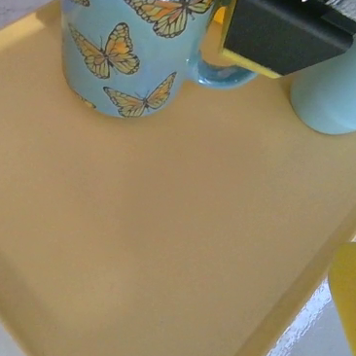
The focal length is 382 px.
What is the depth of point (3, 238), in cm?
22.4
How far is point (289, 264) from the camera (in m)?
0.248
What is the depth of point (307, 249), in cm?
25.4
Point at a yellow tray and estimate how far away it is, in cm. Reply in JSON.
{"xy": [117, 242], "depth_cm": 23.5}
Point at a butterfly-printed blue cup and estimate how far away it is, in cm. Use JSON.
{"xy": [136, 18], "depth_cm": 17.5}
